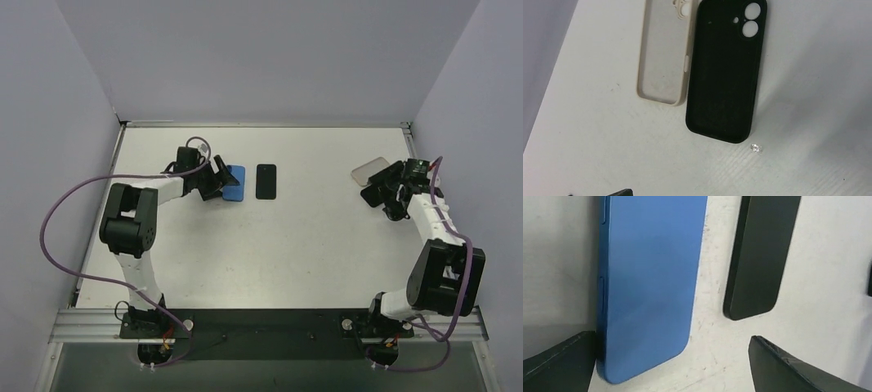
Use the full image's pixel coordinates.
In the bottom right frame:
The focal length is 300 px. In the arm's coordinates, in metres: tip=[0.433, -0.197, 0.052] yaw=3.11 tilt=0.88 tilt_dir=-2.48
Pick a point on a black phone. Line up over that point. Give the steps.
Black phone: at (768, 219)
Where the gripper would land: (650, 328)
Gap right in the image ≈ 0.116 m
Gap up in the image ≈ 0.051 m
Image right, in the arm's axes = (cos(yaw), sin(yaw)) = (cos(3.11), sin(3.11)) = (-1.000, 0.032)
Image up, in the arm's axes = (-sin(yaw), cos(yaw)) = (-0.032, -1.000)
Move = gap right × image right + gap up × image up = 0.116 × (-1.000, 0.032) + 0.051 × (-0.032, -1.000) = (-0.118, -0.047) m
Goal = tip + move = (0.433, -0.197) + (-0.118, -0.047) = (0.315, -0.244) m
Distance to move = √((-0.118)² + (-0.047)²) = 0.127 m
Lined up to begin with (within 0.02 m)? 0.127 ≥ 0.02, so no
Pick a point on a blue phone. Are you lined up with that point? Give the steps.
Blue phone: at (653, 242)
Where the gripper would land: (650, 328)
Gap right in the image ≈ 0.003 m
Gap up in the image ≈ 0.047 m
Image right, in the arm's axes = (cos(yaw), sin(yaw)) = (cos(3.11), sin(3.11)) = (-1.000, 0.032)
Image up, in the arm's axes = (-sin(yaw), cos(yaw)) = (-0.032, -1.000)
Move = gap right × image right + gap up × image up = 0.003 × (-1.000, 0.032) + 0.047 × (-0.032, -1.000) = (-0.005, -0.047) m
Goal = tip + move = (0.433, -0.197) + (-0.005, -0.047) = (0.428, -0.244) m
Distance to move = √((-0.005)² + (-0.047)²) = 0.047 m
Lined up (within 0.02 m)? 0.047 ≥ 0.02, so no
